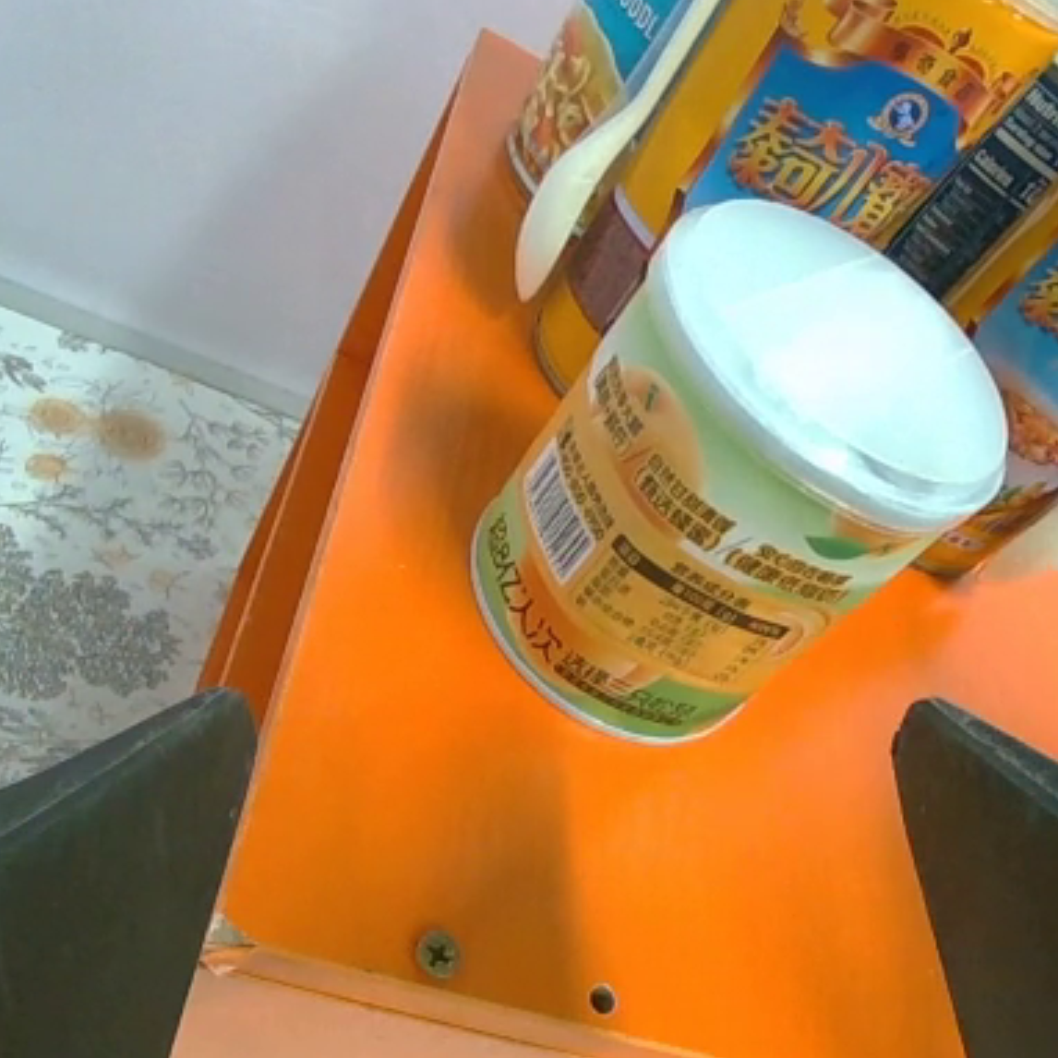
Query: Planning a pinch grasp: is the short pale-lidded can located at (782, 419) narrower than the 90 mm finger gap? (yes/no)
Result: Yes
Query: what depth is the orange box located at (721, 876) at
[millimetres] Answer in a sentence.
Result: Measured from the camera, the orange box located at (721, 876) is 220 mm away.
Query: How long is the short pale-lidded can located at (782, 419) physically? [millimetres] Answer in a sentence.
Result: The maximum extent of the short pale-lidded can located at (782, 419) is roughly 108 mm.
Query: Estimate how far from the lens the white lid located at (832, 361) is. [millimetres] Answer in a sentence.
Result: The white lid located at (832, 361) sits 182 mm from the camera.
